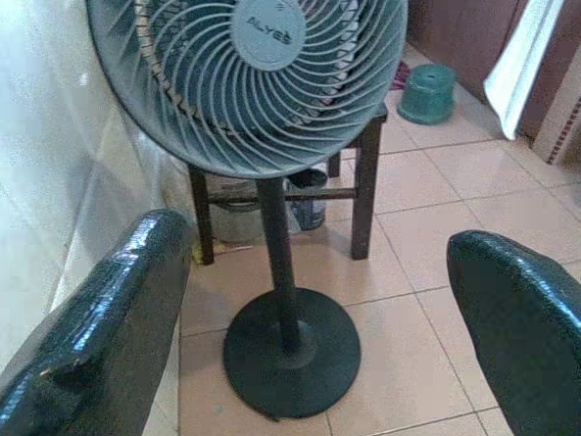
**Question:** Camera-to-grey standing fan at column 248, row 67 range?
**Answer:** 32.5 centimetres

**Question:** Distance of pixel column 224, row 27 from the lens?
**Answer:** 31.1 centimetres

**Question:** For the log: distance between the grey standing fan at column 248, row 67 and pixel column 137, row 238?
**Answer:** 27.7 centimetres

